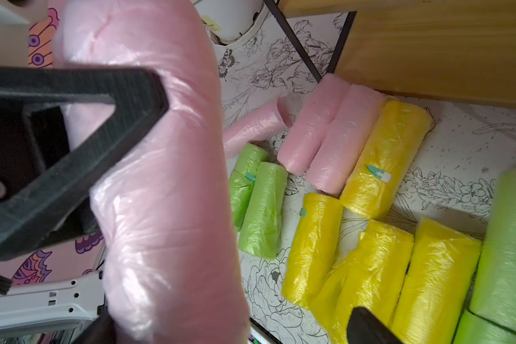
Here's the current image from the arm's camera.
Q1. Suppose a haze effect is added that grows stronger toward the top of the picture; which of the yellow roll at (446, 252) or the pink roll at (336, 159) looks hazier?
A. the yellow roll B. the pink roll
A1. B

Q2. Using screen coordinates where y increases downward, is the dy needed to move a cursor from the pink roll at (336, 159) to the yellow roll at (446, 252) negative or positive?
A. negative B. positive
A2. B

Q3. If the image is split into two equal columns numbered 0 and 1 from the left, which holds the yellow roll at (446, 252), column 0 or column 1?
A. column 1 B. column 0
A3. A

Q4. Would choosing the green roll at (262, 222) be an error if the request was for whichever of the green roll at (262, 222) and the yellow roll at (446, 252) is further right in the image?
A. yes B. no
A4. A

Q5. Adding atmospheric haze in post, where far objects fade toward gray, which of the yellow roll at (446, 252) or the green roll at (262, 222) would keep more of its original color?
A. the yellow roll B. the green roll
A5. A

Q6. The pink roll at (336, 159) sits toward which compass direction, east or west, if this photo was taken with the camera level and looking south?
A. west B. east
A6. A

